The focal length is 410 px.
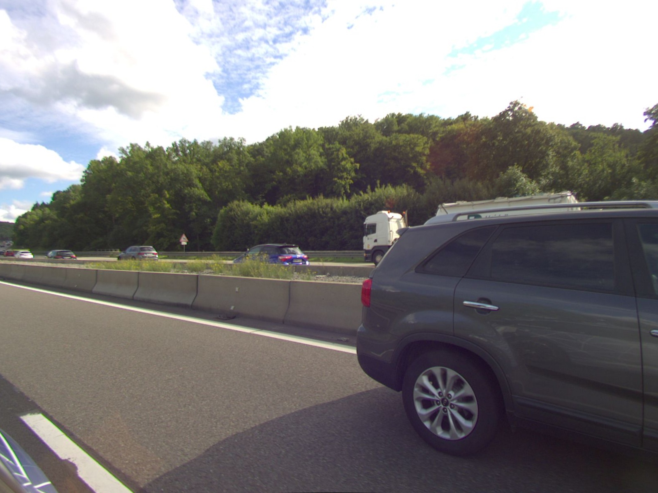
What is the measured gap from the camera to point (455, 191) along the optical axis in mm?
40923

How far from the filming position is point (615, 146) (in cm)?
3892

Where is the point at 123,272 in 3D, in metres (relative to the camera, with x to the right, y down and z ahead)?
(-7.88, 0.97, 15.84)

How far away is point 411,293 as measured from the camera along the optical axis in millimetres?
3122

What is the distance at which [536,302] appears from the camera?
2611 mm

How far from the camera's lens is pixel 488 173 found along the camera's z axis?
43093 millimetres

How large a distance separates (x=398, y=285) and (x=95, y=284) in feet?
49.9

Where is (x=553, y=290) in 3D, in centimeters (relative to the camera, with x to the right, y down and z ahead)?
(163, 31, 296)

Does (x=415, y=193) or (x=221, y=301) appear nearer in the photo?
(x=221, y=301)

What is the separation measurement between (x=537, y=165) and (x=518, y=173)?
9.51 metres

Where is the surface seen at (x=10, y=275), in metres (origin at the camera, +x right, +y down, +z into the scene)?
(-18.85, 1.65, 24.60)

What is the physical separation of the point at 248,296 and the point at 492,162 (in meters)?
42.9

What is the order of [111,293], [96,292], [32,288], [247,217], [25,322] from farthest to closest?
[247,217] → [32,288] → [96,292] → [111,293] → [25,322]

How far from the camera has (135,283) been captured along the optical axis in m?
13.0

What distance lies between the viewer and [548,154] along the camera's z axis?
41.2 metres

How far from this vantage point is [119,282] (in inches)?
548

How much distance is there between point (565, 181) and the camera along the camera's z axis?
40389 millimetres

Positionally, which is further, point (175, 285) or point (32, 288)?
point (32, 288)

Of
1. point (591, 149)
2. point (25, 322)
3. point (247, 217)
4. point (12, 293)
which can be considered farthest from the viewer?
point (247, 217)

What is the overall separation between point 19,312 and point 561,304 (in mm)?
12821

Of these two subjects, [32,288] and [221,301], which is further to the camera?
[32,288]

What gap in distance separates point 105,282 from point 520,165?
39.4m

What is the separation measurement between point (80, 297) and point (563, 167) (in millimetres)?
43319
